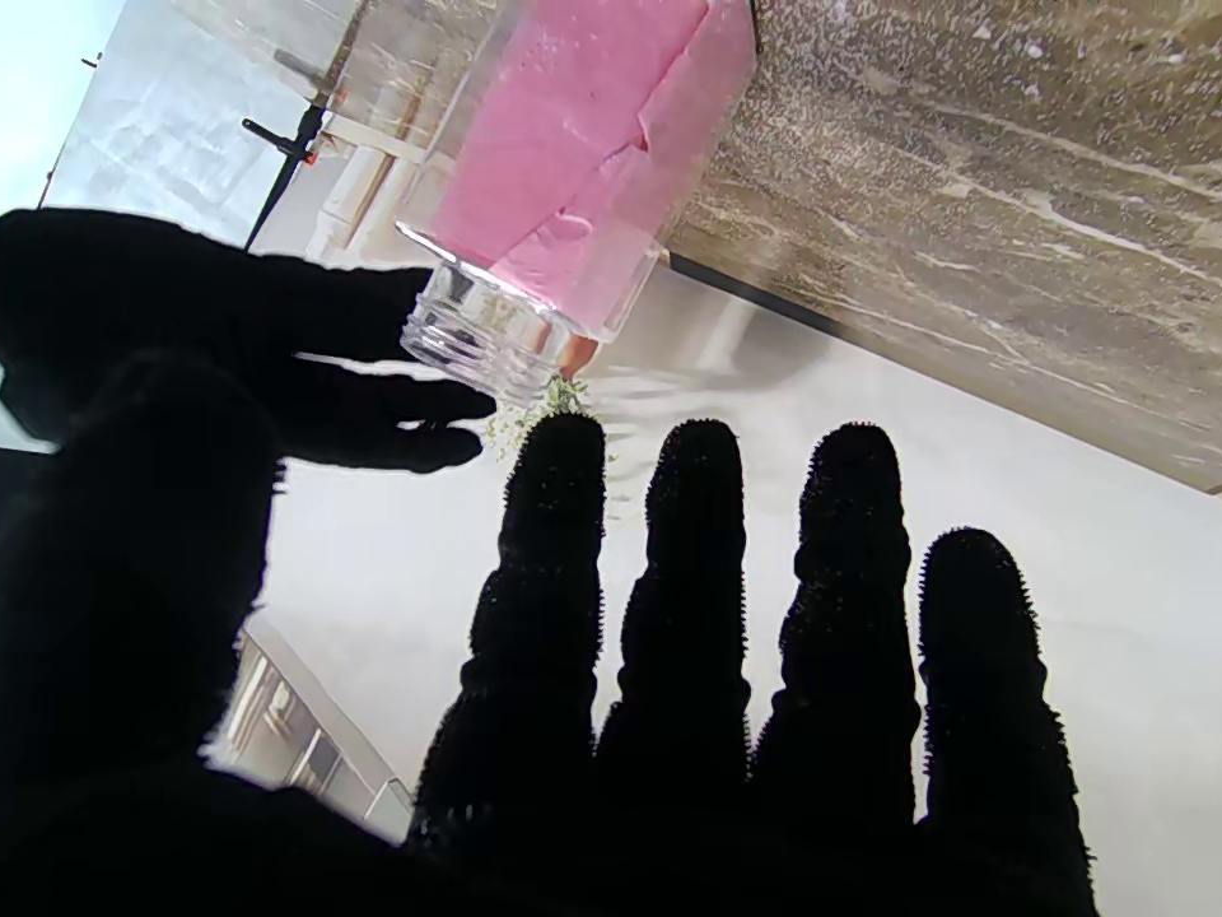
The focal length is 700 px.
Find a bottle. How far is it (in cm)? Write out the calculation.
Position in the image: (603, 84)
Edges: (448, 113), (670, 222)
Size in the image = √((670 − 448)² + (222 − 113)²) = 247 px
True size ≈ 7.0 cm
Depth = focal length × true size / size in the image = 700 × 7.0 / 247 = 19.8 cm
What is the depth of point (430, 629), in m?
0.77
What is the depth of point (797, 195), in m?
0.32
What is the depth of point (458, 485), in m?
0.78
